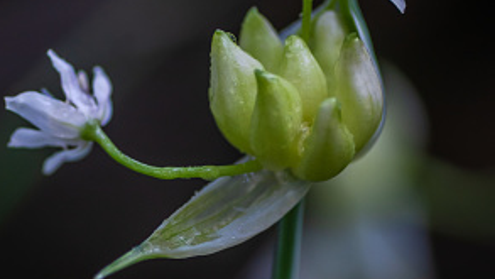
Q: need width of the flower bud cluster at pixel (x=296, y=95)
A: 0.5 in
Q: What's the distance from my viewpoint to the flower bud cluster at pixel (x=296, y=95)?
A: 4.4 in
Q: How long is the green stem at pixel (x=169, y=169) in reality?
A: 0.6 in
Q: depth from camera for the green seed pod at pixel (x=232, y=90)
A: 4.4 in
